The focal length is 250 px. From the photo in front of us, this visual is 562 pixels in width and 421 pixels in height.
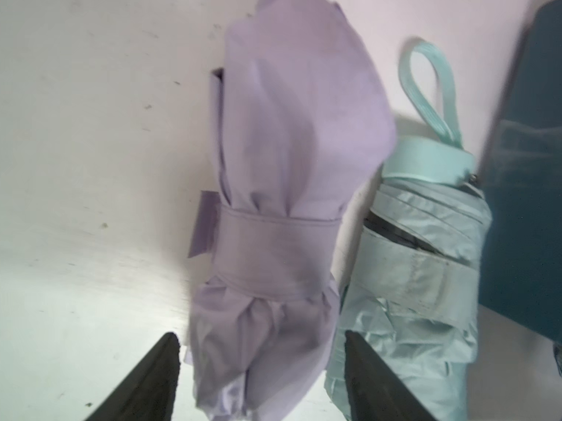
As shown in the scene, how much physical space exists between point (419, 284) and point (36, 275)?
0.637 feet

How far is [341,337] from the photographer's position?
15.8cm

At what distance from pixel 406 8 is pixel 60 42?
0.190 m

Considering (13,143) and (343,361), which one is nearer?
(13,143)

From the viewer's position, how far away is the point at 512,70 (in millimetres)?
199

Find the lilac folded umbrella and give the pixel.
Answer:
(274,159)

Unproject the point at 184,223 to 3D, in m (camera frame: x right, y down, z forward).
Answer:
(-0.053, 0.007, 0.132)

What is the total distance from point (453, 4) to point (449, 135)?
0.264 ft

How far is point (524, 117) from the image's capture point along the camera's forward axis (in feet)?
0.606

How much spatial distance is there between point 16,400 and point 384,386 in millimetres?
173

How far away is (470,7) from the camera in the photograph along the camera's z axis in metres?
0.175

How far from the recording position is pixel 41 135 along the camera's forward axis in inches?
4.08

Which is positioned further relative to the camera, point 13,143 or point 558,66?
point 558,66

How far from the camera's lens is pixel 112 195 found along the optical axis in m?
0.118

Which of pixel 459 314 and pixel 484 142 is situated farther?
pixel 484 142

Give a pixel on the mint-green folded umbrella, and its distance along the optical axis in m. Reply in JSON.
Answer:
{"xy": [414, 277], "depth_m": 0.141}

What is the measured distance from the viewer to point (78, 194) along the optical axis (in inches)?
4.43

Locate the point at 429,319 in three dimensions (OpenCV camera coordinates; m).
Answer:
(0.078, 0.054, 0.136)

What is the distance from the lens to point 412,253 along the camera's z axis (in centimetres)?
14.3
